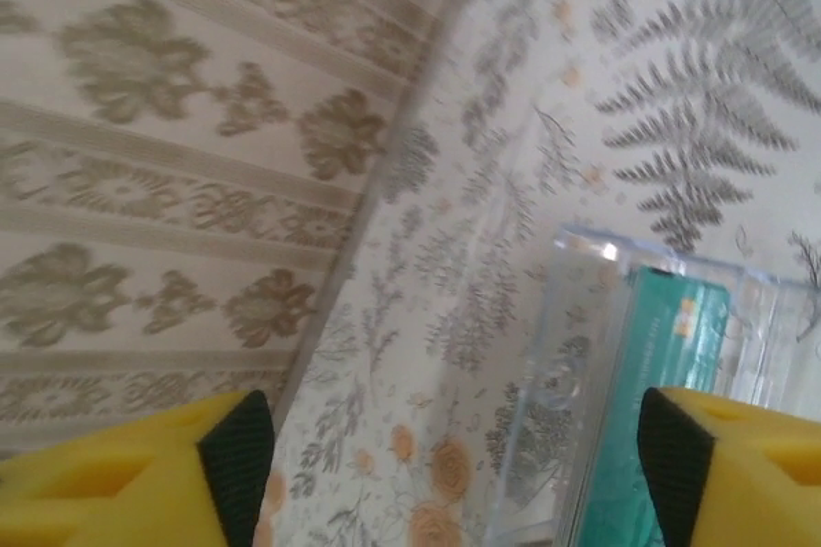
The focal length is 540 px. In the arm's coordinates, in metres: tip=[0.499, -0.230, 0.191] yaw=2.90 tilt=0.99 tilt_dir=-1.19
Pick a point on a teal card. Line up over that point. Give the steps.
Teal card: pixel (636, 369)
Going straight down, the gripper lands at: (632, 399)
Offset right in the image: about 0.000 m
Offset up in the image: about 0.008 m
Image right, in the arm's axes = (cos(yaw), sin(yaw)) = (cos(2.90), sin(2.90)) = (-0.971, 0.239)
Image up, in the arm's axes = (-sin(yaw), cos(yaw)) = (-0.239, -0.971)
Move = offset right * image right + offset up * image up = 0.000 * (-0.971, 0.239) + 0.008 * (-0.239, -0.971) = (-0.002, -0.008) m
Target = tip + move = (0.499, -0.230) + (-0.002, -0.008) = (0.497, -0.238) m
Length of the move = sqrt((-0.002)^2 + (-0.008)^2) = 0.008 m
Lined up before moving (within 0.02 m)? 0.008 < 0.02, so yes
